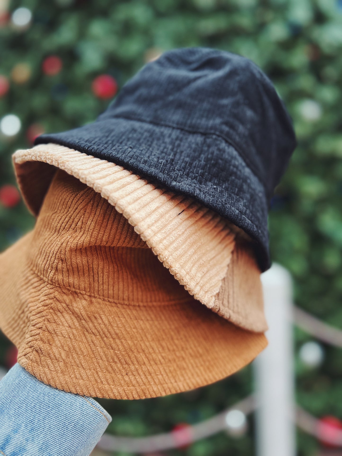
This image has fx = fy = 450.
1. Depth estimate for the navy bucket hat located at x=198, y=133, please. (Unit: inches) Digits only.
18.8
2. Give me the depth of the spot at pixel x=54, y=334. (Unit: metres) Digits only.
0.427
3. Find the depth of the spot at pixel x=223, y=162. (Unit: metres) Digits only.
0.464
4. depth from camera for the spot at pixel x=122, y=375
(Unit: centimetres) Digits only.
44.0
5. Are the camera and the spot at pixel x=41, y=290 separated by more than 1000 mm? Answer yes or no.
No
